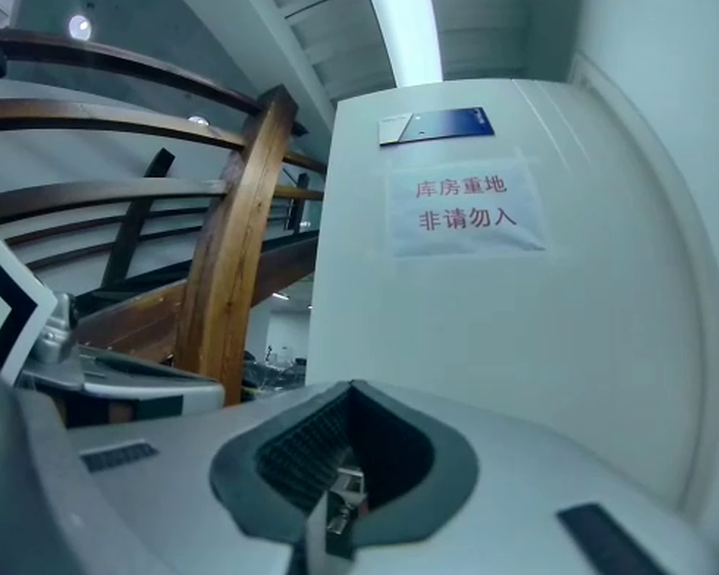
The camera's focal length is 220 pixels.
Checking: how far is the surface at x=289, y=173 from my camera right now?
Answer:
317.1 centimeters.
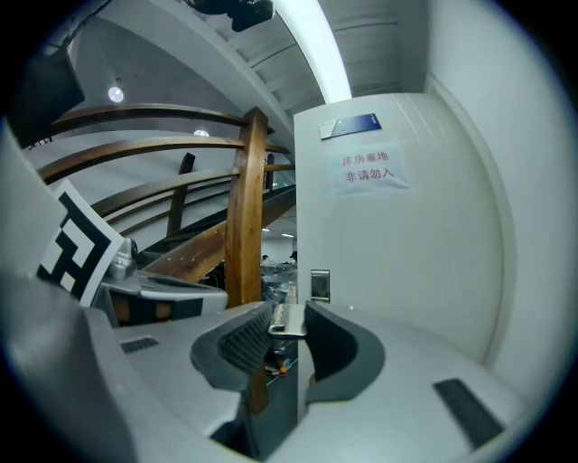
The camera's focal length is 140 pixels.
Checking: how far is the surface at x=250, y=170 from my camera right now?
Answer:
75.1 centimeters.
